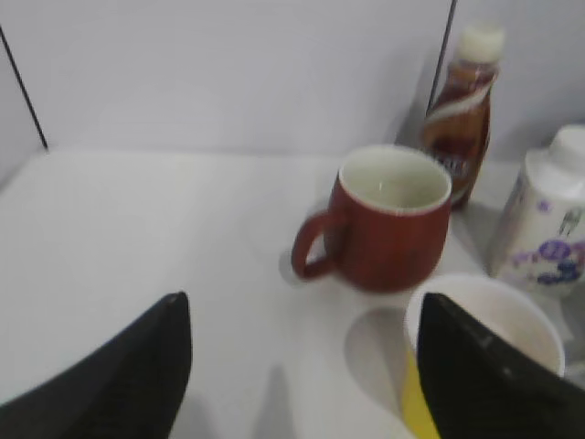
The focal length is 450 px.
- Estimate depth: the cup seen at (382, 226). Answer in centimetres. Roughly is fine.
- approximately 29 centimetres
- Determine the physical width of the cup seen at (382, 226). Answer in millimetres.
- approximately 82 millimetres
